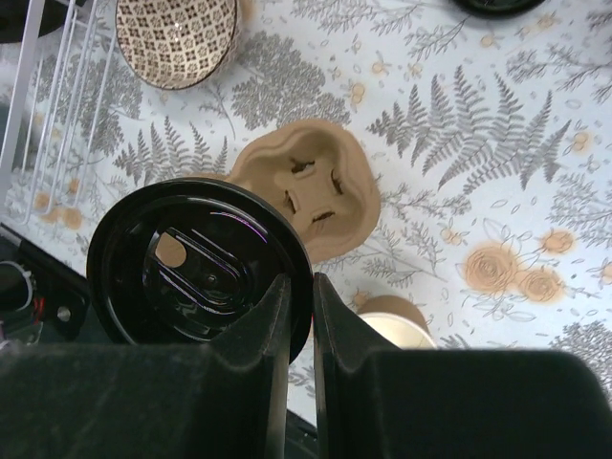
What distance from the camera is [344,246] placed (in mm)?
281

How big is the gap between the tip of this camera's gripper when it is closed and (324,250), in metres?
0.137

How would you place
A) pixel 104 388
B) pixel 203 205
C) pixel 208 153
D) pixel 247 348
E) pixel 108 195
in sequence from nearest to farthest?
pixel 104 388
pixel 247 348
pixel 203 205
pixel 208 153
pixel 108 195

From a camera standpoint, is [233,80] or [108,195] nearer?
[233,80]

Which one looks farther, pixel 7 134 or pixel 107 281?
pixel 7 134

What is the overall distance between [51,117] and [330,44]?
13.41 inches

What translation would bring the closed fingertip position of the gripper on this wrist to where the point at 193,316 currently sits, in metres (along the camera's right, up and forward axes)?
(-0.046, -0.016, 0.010)

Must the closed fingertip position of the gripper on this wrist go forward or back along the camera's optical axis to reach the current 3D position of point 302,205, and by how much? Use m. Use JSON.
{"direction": "forward", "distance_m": 0.179}

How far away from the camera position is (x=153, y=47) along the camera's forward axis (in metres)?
0.350

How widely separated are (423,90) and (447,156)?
0.060m

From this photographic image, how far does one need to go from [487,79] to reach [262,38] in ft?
0.668

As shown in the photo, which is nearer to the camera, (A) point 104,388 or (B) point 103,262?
(A) point 104,388

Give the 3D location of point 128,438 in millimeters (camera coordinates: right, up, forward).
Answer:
(-14, -16, 30)

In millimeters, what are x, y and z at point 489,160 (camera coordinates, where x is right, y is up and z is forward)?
(153, 62, 313)

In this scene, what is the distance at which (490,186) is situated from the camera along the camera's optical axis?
0.316 meters

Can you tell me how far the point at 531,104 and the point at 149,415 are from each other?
1.150 feet

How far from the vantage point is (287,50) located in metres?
0.347

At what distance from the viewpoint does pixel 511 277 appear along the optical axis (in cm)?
32.2

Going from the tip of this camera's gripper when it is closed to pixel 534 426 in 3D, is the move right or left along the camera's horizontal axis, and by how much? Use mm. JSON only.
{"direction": "right", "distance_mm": 20}

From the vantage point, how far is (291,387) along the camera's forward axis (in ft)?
1.316

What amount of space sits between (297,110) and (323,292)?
269 millimetres

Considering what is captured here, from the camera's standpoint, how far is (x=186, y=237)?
151 millimetres

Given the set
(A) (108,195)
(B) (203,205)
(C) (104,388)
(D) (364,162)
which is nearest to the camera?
(C) (104,388)

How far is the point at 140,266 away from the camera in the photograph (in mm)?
155

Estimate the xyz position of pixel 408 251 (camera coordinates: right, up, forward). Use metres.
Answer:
(0.094, -0.016, 0.344)

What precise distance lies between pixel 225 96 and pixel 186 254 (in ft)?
0.866

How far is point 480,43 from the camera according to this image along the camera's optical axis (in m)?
0.301
